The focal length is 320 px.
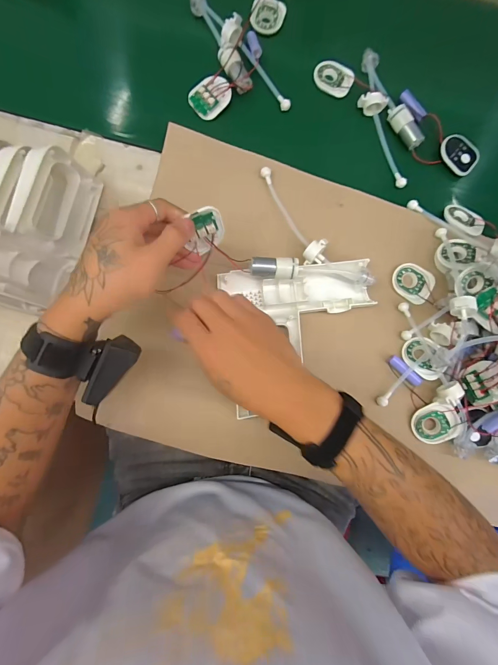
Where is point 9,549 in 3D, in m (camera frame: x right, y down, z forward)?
(-0.197, 0.178, 0.265)

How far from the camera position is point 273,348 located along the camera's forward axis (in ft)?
0.998

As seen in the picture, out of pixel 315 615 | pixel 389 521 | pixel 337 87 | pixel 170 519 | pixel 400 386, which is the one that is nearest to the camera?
pixel 315 615

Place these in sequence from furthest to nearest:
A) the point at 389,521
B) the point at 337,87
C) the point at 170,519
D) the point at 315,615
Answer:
the point at 337,87 > the point at 170,519 > the point at 389,521 > the point at 315,615

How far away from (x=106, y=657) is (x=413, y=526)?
0.249 meters

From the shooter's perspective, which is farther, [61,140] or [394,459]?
[61,140]

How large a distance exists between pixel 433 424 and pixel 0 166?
595 millimetres

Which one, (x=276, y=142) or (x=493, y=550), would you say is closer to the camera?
(x=493, y=550)

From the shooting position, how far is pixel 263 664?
0.698 ft

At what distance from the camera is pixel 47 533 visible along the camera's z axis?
71.0cm

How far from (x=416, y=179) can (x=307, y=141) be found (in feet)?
0.562

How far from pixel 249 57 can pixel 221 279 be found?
327 mm

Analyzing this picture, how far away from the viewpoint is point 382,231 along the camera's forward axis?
1.466 feet

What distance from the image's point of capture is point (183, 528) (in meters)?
0.363

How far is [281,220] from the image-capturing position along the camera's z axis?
0.439 m

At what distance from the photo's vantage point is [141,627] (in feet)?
0.741

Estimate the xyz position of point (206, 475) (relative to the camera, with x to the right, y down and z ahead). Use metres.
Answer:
(-0.067, 0.225, 0.507)

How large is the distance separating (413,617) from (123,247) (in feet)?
1.267

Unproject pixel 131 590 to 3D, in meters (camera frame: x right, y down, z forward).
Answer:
(-0.098, 0.215, 0.269)

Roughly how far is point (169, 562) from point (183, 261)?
0.303 metres

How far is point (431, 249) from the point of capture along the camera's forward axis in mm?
454

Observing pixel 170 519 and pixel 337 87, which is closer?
pixel 170 519

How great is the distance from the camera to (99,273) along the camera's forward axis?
0.915 feet
